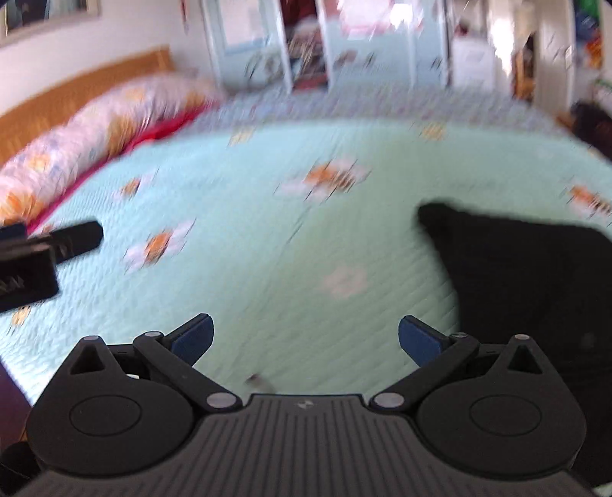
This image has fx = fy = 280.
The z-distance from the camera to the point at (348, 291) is 31 cm.
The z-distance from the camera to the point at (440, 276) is 31 cm.
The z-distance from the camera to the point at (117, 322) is 31 cm.
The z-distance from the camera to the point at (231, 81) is 221 cm.
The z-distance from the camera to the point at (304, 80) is 215 cm.
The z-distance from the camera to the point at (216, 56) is 206 cm.
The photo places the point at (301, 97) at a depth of 125 cm.
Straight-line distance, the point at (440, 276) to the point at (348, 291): 11 cm.
